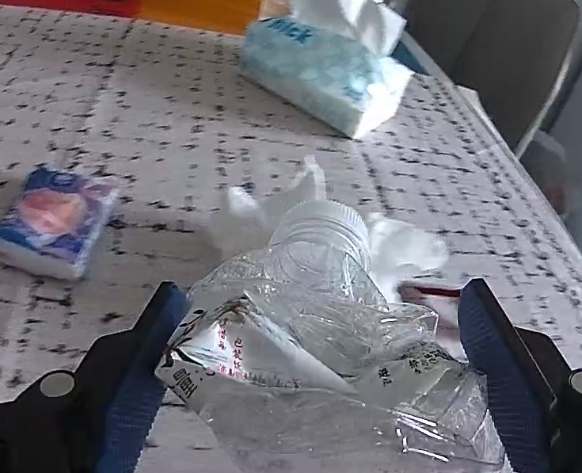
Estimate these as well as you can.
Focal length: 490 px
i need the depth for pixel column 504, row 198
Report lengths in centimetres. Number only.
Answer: 41.7
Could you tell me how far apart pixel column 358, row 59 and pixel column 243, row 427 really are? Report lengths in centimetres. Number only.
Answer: 37.4
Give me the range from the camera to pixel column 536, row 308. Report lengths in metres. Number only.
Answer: 0.317
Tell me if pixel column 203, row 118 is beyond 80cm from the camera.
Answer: no
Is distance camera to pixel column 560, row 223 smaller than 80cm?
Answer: yes
